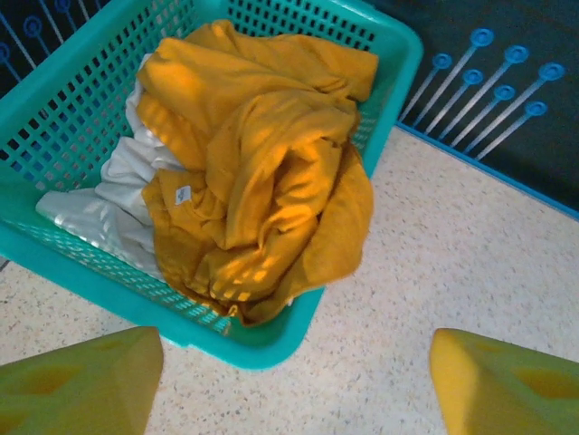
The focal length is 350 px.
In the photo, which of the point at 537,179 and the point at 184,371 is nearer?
the point at 184,371

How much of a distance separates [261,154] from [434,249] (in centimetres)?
23.3

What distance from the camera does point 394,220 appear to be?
38.5cm

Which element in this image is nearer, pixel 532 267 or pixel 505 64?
pixel 505 64

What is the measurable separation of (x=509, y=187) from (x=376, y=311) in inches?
9.52

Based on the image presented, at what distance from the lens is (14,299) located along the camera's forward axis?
0.295m

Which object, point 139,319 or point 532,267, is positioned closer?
point 139,319

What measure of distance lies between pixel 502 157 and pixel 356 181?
0.276m

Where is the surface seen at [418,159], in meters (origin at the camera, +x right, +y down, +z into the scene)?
(0.155, -0.069, 0.422)

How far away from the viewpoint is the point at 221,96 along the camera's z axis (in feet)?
0.989

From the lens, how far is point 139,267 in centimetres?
29.3

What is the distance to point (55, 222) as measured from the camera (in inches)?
11.23

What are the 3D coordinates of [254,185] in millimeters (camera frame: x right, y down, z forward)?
(-25, -23, 257)

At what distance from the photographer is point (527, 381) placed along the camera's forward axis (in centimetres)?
6.9

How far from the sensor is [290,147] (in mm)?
247

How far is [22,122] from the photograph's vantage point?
0.851ft

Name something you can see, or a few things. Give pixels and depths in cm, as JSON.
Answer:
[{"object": "mustard-orange t-shirt", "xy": [272, 173], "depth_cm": 26.2}, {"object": "white cloth", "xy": [104, 194], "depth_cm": 31.4}, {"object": "teal basket", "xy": [391, 54], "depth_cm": 35.8}]

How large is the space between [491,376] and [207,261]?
0.816 ft
